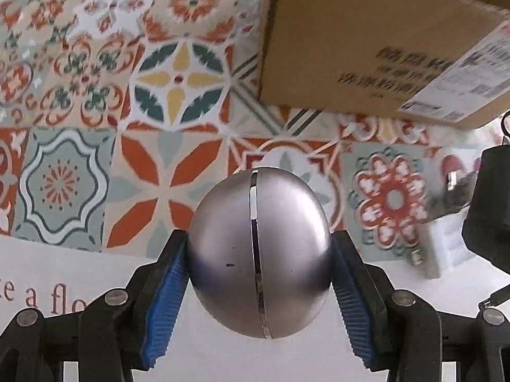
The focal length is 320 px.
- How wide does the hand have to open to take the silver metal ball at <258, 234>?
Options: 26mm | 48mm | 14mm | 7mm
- 48mm
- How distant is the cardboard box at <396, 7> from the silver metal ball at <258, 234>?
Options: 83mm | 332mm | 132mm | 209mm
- 132mm
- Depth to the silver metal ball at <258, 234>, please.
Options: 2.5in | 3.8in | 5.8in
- 3.8in
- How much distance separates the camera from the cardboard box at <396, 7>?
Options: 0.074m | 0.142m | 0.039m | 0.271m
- 0.142m
